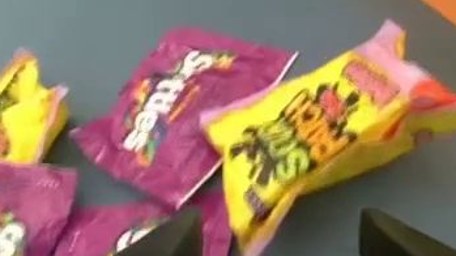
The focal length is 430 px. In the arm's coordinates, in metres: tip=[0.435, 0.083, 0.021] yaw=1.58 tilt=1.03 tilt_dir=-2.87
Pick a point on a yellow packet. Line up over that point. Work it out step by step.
Yellow packet: at (320, 135)
Where the gripper would land: (314, 254)
Gap right in the picture ≈ 0.011 m
Gap up in the picture ≈ 0.025 m
Picture right, in the arm's axes = (cos(yaw), sin(yaw)) = (cos(1.58), sin(1.58)) = (-0.009, 1.000)
Picture up, in the arm's axes = (-sin(yaw), cos(yaw)) = (-1.000, -0.009)
Move = gap right * picture right + gap up * picture up = 0.011 * (-0.009, 1.000) + 0.025 * (-1.000, -0.009) = (-0.025, 0.011) m
New position = tip + move = (0.435, 0.083) + (-0.025, 0.011) = (0.410, 0.094) m
Length of the move = sqrt((-0.025)^2 + 0.011^2) = 0.027 m
Lined up before moving (within 0.02 m)? 0.027 >= 0.02, so no
